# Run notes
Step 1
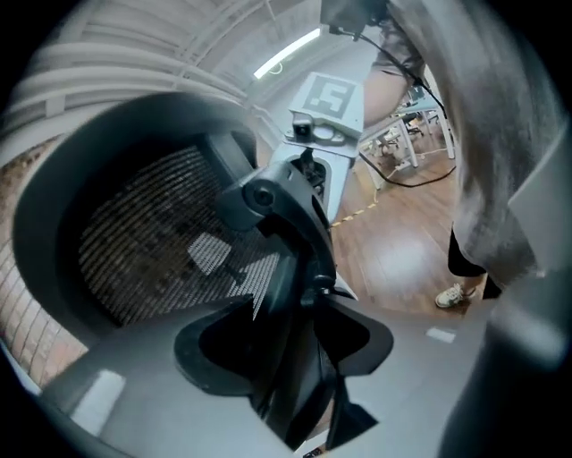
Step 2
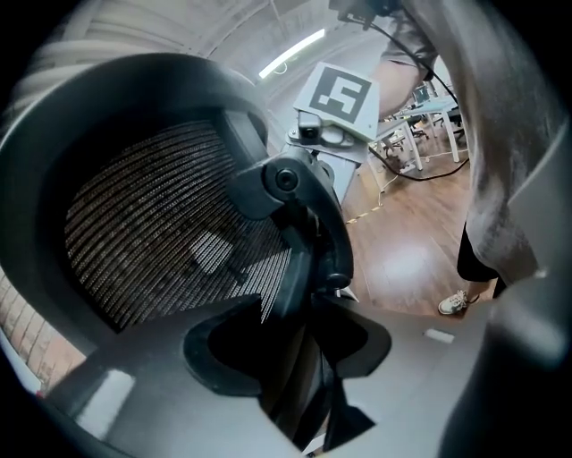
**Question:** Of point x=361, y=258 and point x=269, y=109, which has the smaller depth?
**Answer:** point x=361, y=258

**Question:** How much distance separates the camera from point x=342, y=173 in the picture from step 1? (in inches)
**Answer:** about 6.3in

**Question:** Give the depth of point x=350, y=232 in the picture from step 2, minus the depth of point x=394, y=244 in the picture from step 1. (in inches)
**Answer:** 21.4in

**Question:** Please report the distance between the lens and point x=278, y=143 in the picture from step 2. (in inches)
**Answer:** about 112.5in

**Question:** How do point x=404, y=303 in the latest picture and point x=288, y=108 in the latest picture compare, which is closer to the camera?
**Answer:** point x=404, y=303 in the latest picture

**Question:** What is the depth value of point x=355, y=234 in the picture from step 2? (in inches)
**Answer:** about 57.3in

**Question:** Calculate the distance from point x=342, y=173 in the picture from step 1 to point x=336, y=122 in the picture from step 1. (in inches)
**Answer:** about 2.5in

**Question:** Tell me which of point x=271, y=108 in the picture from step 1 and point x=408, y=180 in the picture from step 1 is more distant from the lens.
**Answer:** point x=271, y=108 in the picture from step 1

